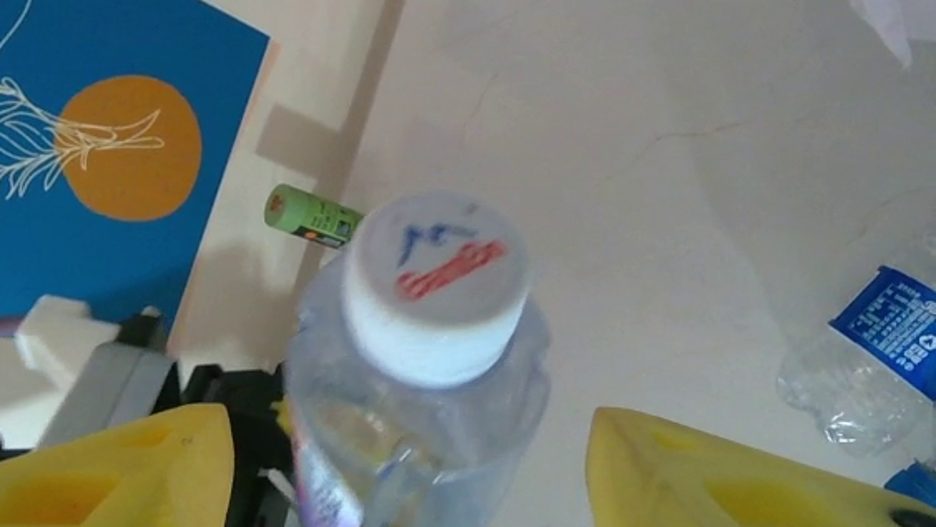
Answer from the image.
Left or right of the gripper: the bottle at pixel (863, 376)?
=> right
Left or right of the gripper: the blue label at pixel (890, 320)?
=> right
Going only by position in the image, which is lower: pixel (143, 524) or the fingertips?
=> pixel (143, 524)
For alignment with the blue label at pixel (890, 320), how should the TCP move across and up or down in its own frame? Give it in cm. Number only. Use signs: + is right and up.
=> [23.4, -12.0]
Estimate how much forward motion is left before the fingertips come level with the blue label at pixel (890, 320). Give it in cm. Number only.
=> 18.8
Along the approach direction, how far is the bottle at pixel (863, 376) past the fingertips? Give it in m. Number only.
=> 0.188
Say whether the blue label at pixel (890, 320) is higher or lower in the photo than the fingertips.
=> higher
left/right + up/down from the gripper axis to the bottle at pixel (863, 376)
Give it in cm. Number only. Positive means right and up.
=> [23.3, -15.5]
